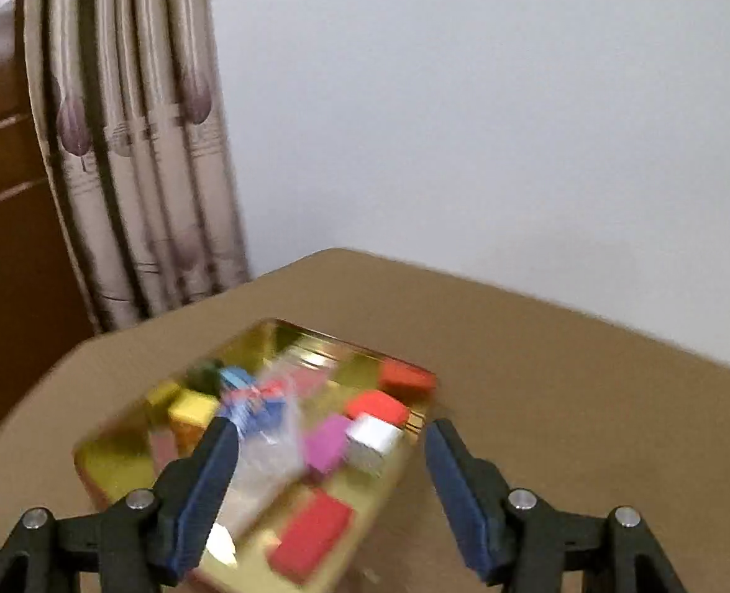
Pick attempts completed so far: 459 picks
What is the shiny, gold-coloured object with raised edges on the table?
It is a tray holding a mix of small colourful items.
Which has the lower depth value, the patterned curtain at [132, 141] or the white block at [373, 439]?
The white block
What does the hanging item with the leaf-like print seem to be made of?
Fabric
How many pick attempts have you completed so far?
I have completed 459 picks so far.
Depth estimate for the spot at [386, 200], please.
~68.0 centimetres
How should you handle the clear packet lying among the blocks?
Pinch it gently and lift it slowly so the thin plastic doesn't tear or drag other items along.
The flat red block at [312, 532] closer than the purple block at [328, 442]? Answer yes or no.
Yes
camera to the spot at [583, 194] distance pls
~47.3 centimetres
